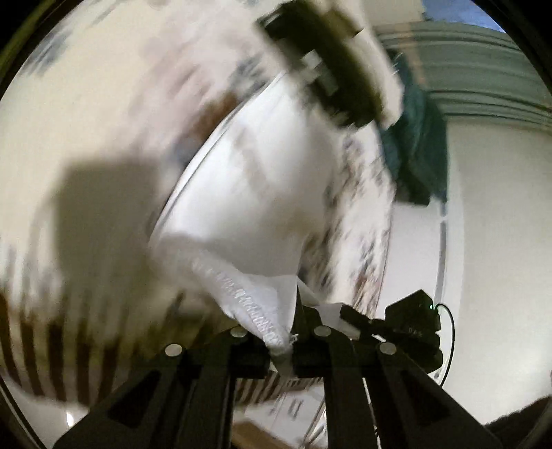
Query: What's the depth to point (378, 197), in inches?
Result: 29.5 in.
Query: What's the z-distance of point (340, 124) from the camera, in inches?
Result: 16.4 in.
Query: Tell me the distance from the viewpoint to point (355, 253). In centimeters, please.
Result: 58.1 cm.
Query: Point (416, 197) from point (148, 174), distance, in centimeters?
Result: 117.2 cm.
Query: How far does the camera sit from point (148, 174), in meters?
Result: 0.163 m.
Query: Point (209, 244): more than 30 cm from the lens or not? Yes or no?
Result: No.
